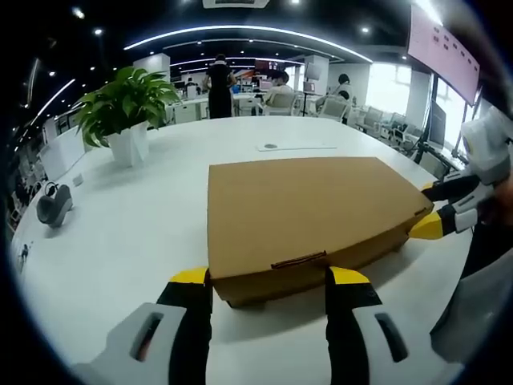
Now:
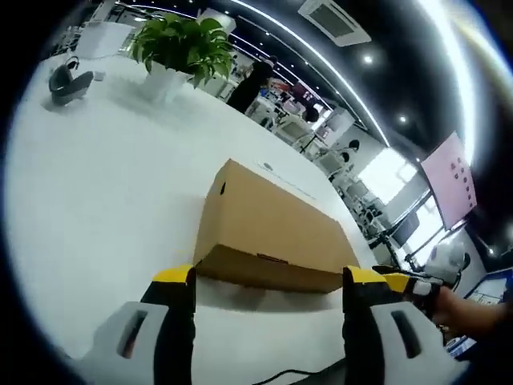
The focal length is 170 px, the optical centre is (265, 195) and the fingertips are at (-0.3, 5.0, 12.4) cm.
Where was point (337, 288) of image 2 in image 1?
[408, 238]
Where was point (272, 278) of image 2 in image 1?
[313, 277]
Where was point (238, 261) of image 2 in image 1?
[255, 282]
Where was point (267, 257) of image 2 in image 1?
[288, 263]
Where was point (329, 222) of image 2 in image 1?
[365, 162]
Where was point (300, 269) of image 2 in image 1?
[348, 249]
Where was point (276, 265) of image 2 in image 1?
[309, 263]
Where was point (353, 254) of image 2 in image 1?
[405, 182]
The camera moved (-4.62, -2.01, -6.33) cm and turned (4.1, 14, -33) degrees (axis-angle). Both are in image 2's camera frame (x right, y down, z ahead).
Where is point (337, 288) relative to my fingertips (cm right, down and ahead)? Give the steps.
In image 1: (408, 238)
Lens distortion: too large to triangulate
Depth: about 28.6 cm
Right of the camera: about 14.7 cm
Down from the camera: about 19.0 cm
Offset = (right, down, depth) - fingertips = (14.7, 19.0, 28.6) - (-0.3, 5.0, 12.4) = (15.0, 14.0, 16.2) cm
Between the fingers? no
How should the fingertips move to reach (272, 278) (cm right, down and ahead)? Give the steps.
In image 1: (313, 277)
Lens distortion: large, but it mostly cancels out here
Without the rotation = (313, 277) rotated by (-4.1, -14, 33) degrees = (216, 293)
Shift in x = 216 - 272 = -56 px
Pixels from centre = 216 - 265 = -49 px
Depth = (focal length * move right - pixels from centre * move ahead) / shift = (170 * (-4.62) - (-49) * (-6.33)) / (-56) = (-785.4 - 310.17) / (-56) = -1095.57 / (-56) = 19.6 cm
Right of the camera: about 0.9 cm
Down from the camera: about 10.6 cm
Offset = (right, down, depth) - fingertips = (0.9, 10.6, 19.6) - (-0.3, 5.0, 12.4) = (1.2, 5.6, 7.2) cm
Between the fingers? no
